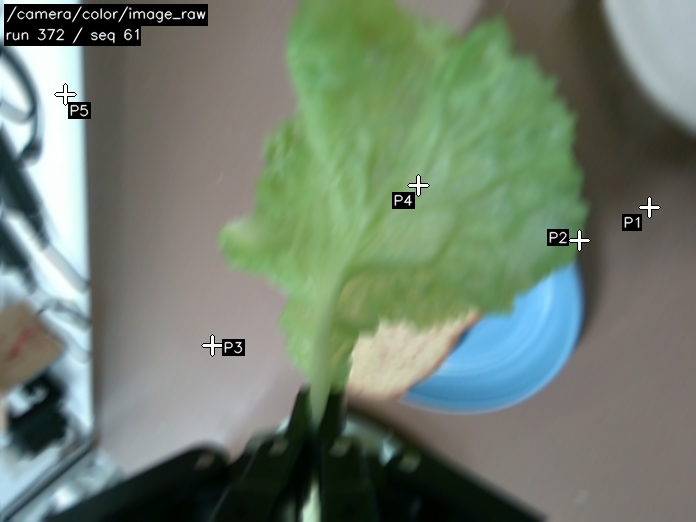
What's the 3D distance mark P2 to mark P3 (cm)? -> 43.1
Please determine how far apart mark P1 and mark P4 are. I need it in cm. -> 14.9
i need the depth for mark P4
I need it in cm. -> 12.3
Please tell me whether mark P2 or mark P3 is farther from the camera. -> mark P3
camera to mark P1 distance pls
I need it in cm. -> 20.3
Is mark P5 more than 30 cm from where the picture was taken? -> Yes
